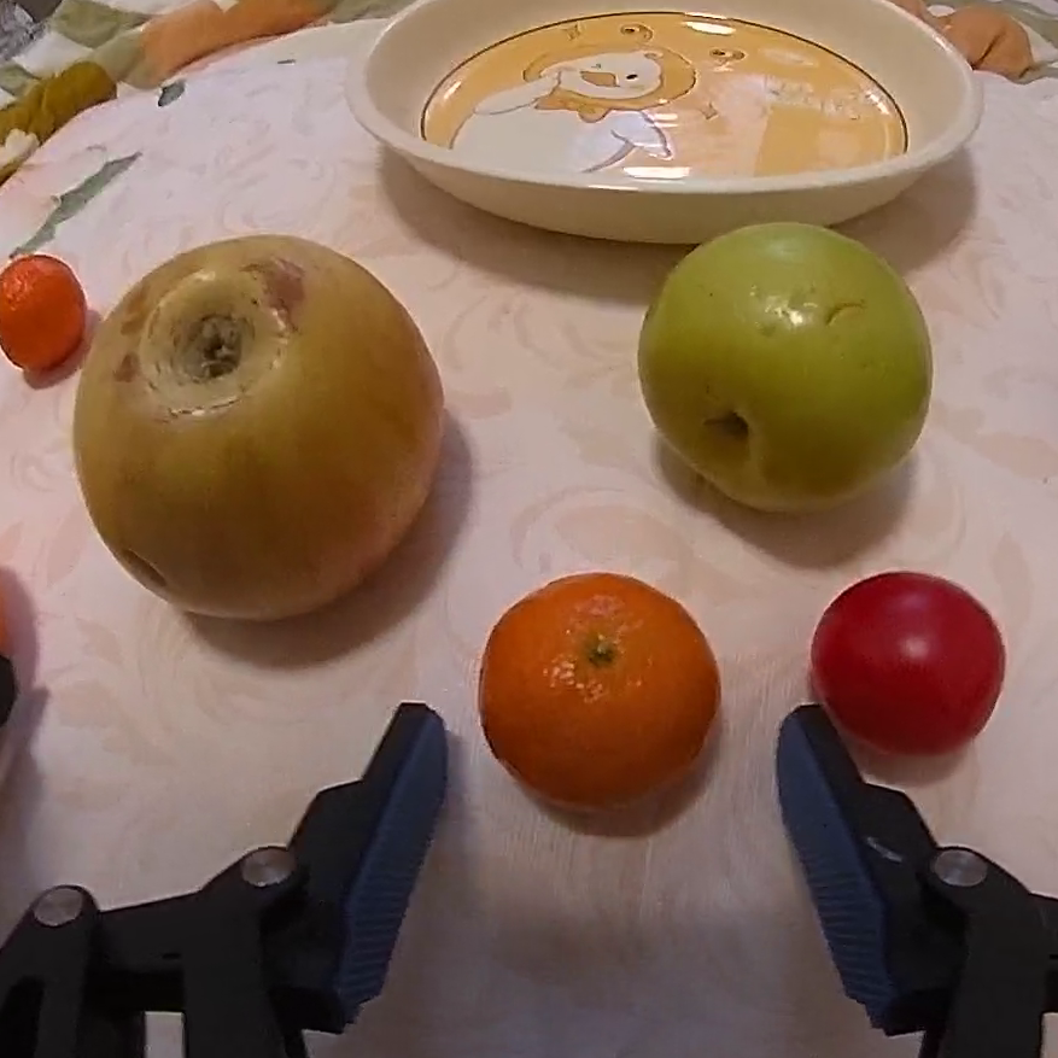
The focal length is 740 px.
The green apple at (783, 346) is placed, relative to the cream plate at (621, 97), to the right in this shot.
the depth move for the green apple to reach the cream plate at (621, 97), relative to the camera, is farther
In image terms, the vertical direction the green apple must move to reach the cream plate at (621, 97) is up.
